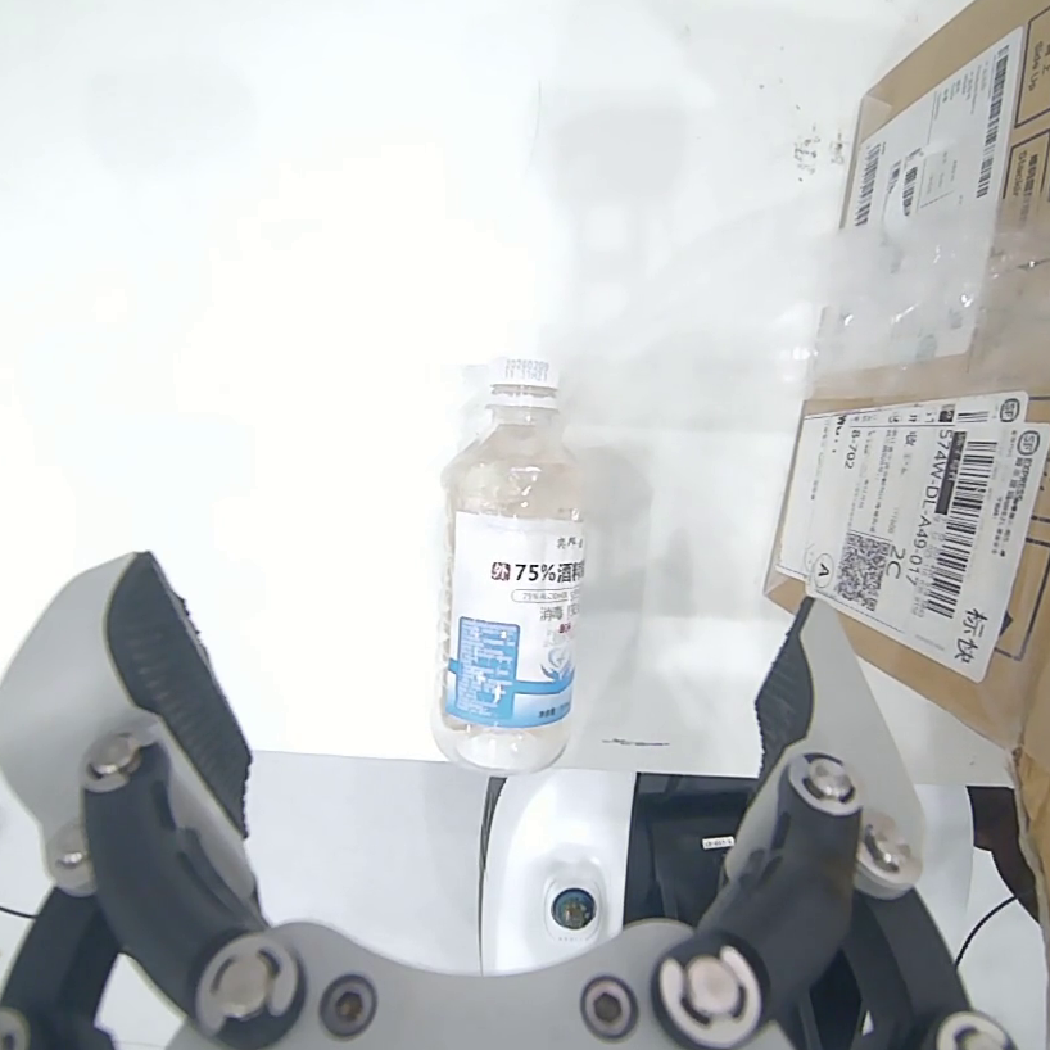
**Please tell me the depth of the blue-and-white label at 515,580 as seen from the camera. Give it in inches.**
9.7 in.

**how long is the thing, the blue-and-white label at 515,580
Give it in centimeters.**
8.7 cm.

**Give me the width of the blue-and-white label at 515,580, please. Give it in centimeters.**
5.1 cm.

